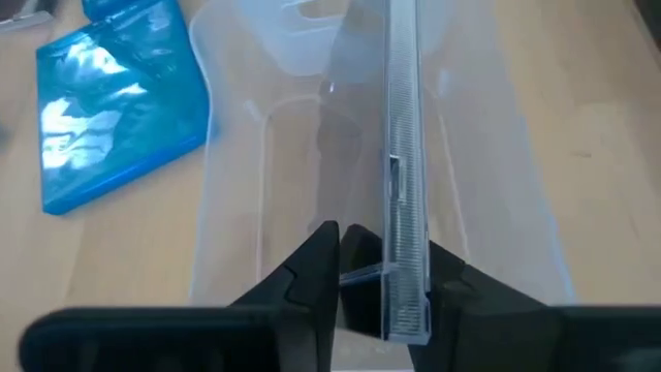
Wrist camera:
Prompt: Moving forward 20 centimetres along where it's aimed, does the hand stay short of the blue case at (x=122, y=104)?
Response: No.

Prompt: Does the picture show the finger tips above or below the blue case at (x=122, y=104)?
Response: Below.

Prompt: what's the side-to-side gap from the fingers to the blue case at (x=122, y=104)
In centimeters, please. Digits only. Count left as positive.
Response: +17.1

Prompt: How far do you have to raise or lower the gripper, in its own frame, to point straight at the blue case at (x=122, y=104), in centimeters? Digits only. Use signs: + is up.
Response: +2.4

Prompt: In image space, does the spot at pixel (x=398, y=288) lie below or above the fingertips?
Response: Below.

